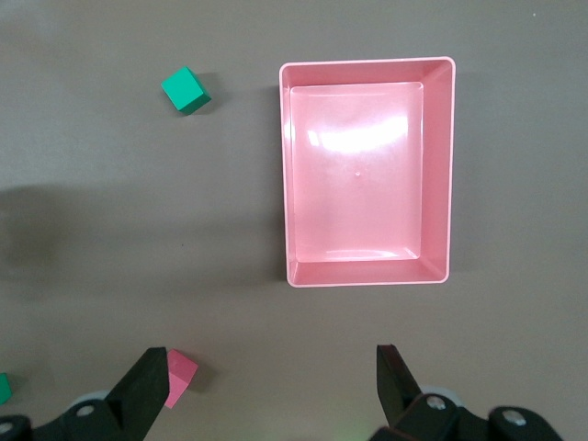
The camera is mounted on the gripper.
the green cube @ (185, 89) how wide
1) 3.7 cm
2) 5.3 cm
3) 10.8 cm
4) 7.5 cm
2
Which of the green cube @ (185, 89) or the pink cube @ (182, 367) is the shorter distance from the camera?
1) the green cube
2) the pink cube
1
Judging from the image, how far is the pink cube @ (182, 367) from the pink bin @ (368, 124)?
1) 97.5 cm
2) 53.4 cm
2
